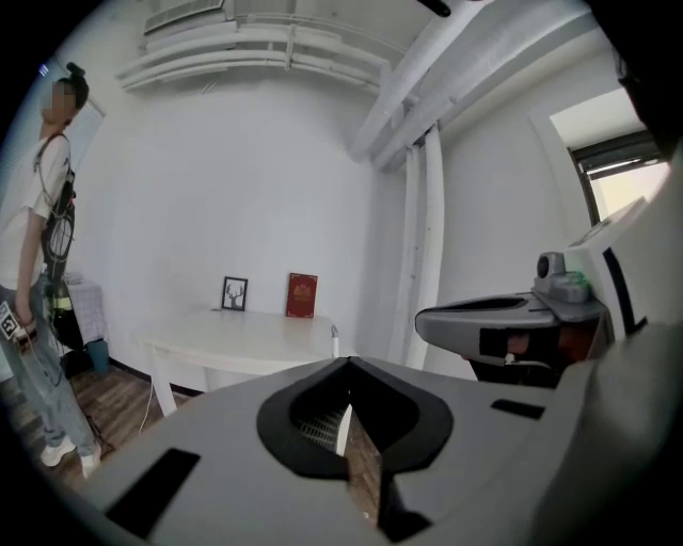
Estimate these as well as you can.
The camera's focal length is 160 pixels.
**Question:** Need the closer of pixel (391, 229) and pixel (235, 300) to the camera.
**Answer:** Pixel (235, 300).

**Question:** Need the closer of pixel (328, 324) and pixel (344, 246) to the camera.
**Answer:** Pixel (328, 324).

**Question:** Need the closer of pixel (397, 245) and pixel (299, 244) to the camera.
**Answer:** Pixel (299, 244).

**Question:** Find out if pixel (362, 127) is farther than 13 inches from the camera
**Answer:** Yes.

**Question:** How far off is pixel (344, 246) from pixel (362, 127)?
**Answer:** Around 32.6 inches.

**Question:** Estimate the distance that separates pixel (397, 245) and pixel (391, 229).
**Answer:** Around 5.3 inches.

